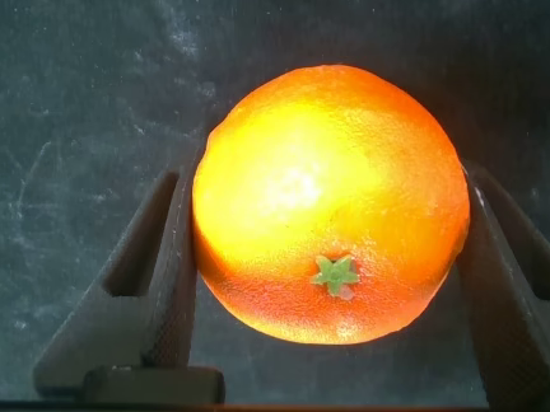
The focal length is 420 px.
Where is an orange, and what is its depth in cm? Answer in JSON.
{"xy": [330, 191], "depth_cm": 8.4}
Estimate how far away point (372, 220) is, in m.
0.085
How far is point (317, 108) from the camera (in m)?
0.091
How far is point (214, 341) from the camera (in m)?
0.177
